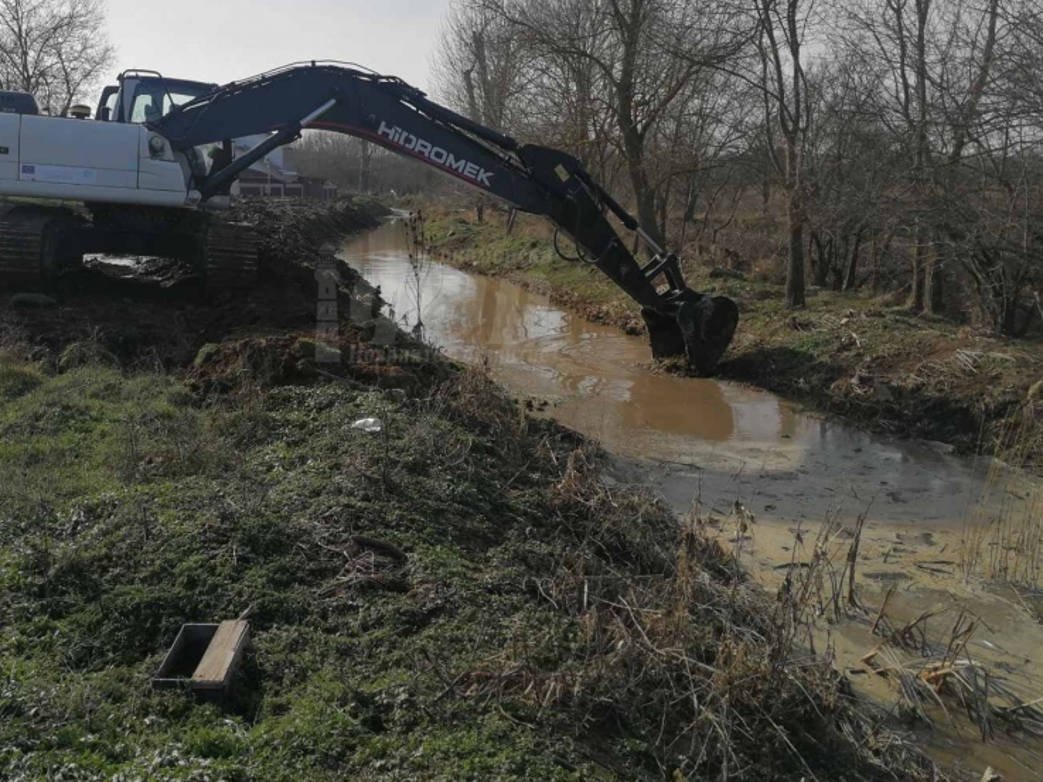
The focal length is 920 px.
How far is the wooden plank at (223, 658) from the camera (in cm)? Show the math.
Edges: (240, 618), (205, 688)
True size ≈ 31.8 cm
Apparent size = sqrt((240 - 205)^2 + (688 - 618)^2) = 78 px
Distance = focal length * true size / apparent size = 920 * 31.8 / 78 = 375.1 cm
